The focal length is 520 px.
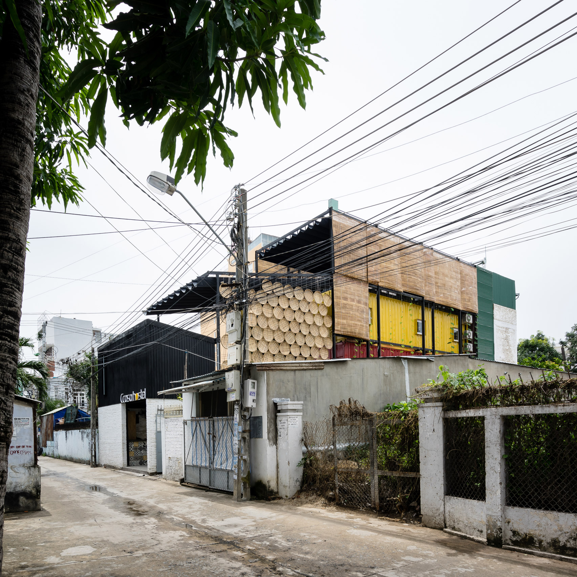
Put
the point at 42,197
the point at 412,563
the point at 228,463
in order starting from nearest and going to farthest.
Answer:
the point at 42,197 < the point at 412,563 < the point at 228,463

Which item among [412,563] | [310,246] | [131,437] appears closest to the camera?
[412,563]

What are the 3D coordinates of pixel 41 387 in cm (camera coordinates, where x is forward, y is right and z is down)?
(2167, -1024, 411)

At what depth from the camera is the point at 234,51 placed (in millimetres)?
2980

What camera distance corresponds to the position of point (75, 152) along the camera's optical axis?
5035 millimetres

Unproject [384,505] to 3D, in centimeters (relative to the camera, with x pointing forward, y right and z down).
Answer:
(986, 181, 409)

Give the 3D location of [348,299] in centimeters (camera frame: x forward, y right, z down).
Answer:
(1772, 205, 36)

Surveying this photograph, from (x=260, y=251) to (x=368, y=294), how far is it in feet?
15.1

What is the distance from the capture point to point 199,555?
742 centimetres

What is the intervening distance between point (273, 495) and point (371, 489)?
319cm

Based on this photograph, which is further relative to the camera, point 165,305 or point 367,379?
point 165,305

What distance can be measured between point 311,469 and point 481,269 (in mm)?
16605

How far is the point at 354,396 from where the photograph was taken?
14.4 m

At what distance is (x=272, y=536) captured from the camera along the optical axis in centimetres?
846

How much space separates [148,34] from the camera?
2.87 m

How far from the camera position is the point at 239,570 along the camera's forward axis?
6645 millimetres

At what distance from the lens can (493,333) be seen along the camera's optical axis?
25.3 metres

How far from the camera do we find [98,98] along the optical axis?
3.00 m

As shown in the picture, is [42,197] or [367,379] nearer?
[42,197]

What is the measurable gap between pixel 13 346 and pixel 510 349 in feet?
90.3

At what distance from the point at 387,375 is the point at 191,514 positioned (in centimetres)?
707

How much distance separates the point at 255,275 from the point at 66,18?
29.8ft

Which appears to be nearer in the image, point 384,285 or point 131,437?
point 384,285
